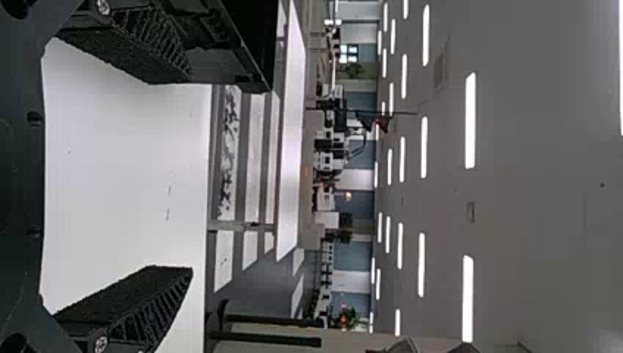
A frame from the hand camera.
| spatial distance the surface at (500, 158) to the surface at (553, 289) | 147 centimetres. |
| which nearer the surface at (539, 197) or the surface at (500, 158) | The surface at (539, 197). |
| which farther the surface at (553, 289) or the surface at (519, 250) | The surface at (519, 250). |
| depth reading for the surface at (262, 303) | 423 centimetres. |
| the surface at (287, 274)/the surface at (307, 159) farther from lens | The surface at (307, 159). |
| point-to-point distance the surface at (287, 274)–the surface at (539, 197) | 457 centimetres. |
